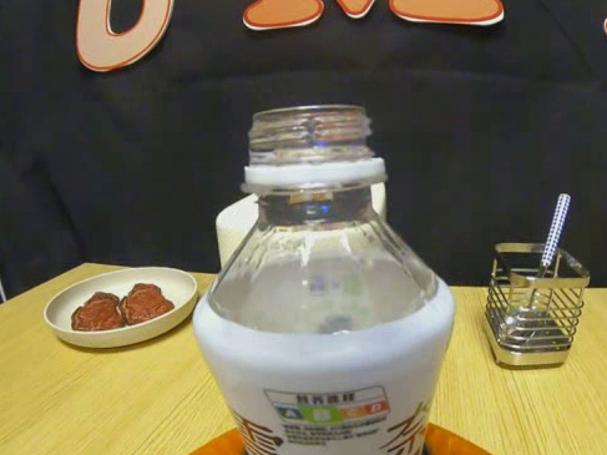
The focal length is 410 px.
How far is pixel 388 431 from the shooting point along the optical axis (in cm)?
7.6

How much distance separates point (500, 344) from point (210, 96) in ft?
1.66

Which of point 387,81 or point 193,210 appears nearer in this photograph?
point 387,81

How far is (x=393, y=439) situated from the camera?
0.255ft

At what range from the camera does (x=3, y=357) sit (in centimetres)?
34.7

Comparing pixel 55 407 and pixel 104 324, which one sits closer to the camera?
pixel 55 407

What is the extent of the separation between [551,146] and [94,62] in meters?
0.73

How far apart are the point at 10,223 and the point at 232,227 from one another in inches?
32.24

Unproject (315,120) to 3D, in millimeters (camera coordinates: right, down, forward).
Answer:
(2, -25, 80)

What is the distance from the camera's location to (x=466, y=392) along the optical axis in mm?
256

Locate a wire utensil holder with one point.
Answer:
(535, 304)

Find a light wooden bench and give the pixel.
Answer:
[8, 416]

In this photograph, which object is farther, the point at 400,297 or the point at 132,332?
the point at 132,332

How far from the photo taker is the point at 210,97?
54.9 centimetres

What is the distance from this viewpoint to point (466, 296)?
0.41m

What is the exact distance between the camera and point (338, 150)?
0.265 ft

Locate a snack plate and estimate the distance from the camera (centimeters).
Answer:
(121, 306), 43.9 centimeters

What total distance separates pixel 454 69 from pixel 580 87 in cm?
16.2

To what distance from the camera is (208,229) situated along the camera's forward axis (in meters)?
0.61

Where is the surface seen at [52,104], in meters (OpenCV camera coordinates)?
(-0.497, -0.286, 0.661)
